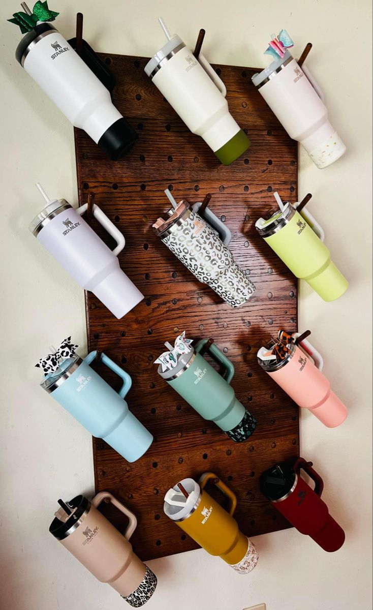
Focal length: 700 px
Prompt: Quick check: width of the sage green tumbler @ x=210, y=390? (Unit: m) Format: JSON
Response: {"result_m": 0.11}

Prompt: Tell me if the light blue tumbler @ x=98, y=404 is wider than 0.06 m. Format: JSON
Response: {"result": true}

Prompt: Across, is the beige tumbler @ x=104, y=546 bigger than 0.3 m? Format: JSON
Response: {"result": false}

